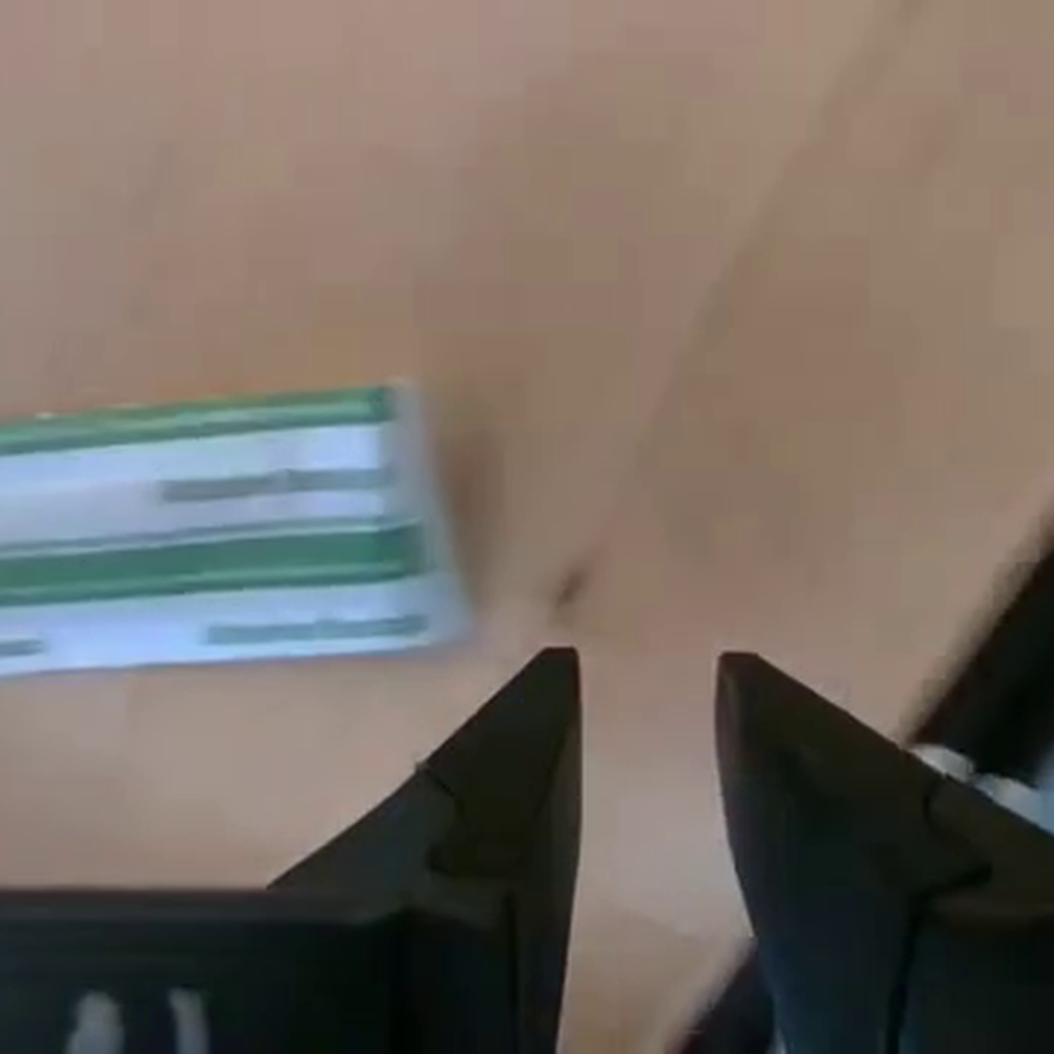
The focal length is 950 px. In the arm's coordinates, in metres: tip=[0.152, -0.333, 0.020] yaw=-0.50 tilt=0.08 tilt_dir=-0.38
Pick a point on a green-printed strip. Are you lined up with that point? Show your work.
Green-printed strip: pixel (103, 534)
Going straight down, the gripper lands at: (643, 634)
Offset right in the picture ~ -0.068 m
Offset up in the picture ~ 0.016 m
Picture right, in the arm's axes = (cos(yaw), sin(yaw)) = (cos(-0.50), sin(-0.50)) = (0.878, -0.479)
Picture up, in the arm's axes = (-sin(yaw), cos(yaw)) = (0.479, 0.878)
Move = offset right * picture right + offset up * picture up = -0.068 * (0.878, -0.479) + 0.016 * (0.479, 0.878) = (-0.052, 0.047) m
Goal = tip + move = (0.152, -0.333) + (-0.052, 0.047) = (0.100, -0.286) m
Length of the move = sqrt((-0.052)**2 + 0.047**2) = 0.070 m
Lined up (within 0.02 m)? 0.070 >= 0.02, so no
